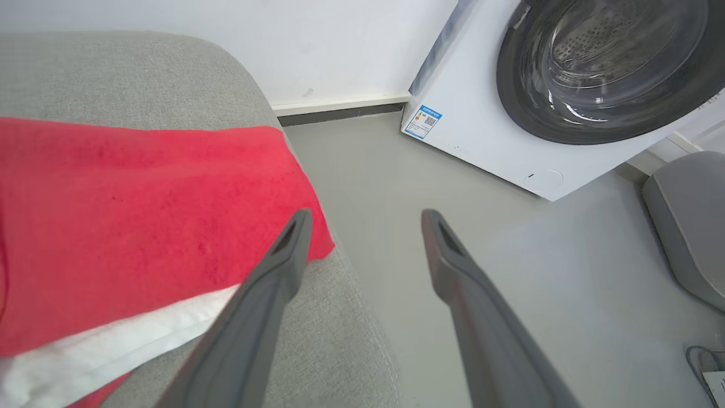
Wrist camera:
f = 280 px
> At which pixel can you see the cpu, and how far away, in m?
not in this picture
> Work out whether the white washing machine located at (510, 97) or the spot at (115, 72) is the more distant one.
white washing machine located at (510, 97)
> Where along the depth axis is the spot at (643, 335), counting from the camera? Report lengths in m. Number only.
0.716
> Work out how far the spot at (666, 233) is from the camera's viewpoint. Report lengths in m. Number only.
0.980
